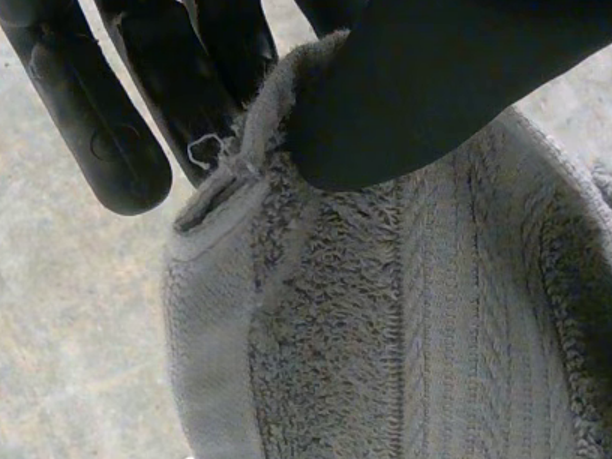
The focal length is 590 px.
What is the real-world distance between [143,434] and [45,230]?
0.839 ft

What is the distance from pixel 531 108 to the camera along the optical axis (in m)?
0.73

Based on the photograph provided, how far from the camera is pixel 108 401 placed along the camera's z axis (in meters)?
0.67

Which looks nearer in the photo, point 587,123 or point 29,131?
point 29,131

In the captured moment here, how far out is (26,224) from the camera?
639 mm

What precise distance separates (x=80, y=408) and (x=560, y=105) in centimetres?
67.9

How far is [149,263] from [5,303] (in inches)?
6.36

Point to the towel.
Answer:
(455,365)

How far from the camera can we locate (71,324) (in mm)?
654

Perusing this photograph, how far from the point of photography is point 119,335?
0.66 meters

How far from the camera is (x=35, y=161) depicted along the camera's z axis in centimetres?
63.6

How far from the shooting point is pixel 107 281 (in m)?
0.66

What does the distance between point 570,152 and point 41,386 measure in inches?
27.22

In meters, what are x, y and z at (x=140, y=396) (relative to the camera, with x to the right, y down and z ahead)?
(-0.189, 0.190, 0.671)

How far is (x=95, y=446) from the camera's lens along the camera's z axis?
666mm

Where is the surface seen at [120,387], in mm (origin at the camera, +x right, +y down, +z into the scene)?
(-210, 179, 667)
